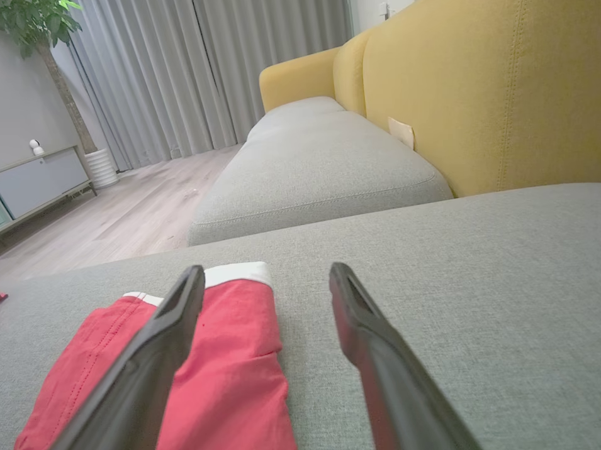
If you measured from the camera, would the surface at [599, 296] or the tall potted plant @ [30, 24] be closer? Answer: The surface at [599, 296].
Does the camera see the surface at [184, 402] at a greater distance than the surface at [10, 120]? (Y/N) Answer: N.
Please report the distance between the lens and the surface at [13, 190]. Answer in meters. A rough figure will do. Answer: 2.0 m.
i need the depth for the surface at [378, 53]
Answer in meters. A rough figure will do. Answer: 1.2 m.
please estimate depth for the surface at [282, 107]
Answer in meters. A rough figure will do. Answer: 2.6 m.
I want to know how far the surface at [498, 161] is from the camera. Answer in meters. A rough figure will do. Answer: 0.6 m.
